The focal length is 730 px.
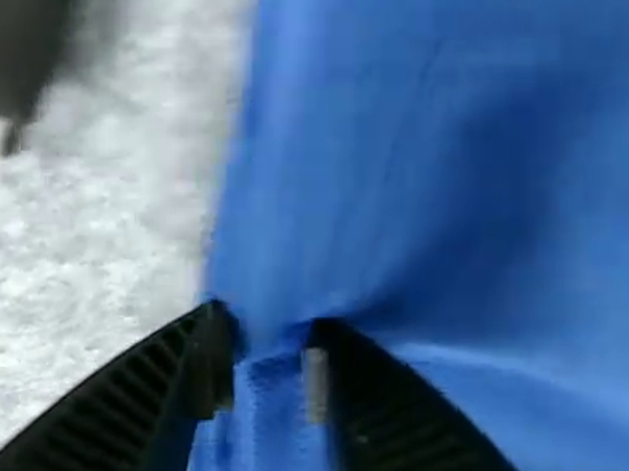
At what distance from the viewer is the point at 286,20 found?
7.8 cm

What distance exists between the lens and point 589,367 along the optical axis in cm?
11.8

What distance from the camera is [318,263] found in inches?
4.15

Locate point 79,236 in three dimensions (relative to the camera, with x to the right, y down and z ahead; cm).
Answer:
(-3.3, 0.0, 10.0)

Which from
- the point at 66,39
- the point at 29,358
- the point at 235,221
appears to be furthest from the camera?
the point at 29,358

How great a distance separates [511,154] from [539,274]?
2.2 cm

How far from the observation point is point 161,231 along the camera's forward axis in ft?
0.327

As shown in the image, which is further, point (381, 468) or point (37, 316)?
point (37, 316)

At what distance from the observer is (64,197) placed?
0.095 meters

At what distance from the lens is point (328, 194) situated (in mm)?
96

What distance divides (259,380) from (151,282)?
0.026m

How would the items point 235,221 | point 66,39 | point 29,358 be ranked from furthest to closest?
point 29,358, point 235,221, point 66,39

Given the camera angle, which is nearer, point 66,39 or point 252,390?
point 66,39

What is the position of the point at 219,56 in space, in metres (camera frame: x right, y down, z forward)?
(-0.011, -0.020, 0.080)

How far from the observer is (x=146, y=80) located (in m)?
0.082

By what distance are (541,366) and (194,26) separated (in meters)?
0.077

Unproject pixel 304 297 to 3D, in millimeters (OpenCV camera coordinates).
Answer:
(-2, 9, 110)

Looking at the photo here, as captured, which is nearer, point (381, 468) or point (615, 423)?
point (381, 468)

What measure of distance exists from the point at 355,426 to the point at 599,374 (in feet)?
0.147

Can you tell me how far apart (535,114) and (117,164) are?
2.03 inches

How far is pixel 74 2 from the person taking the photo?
74 millimetres

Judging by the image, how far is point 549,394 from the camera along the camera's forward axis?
123mm

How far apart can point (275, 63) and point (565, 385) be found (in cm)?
7.4
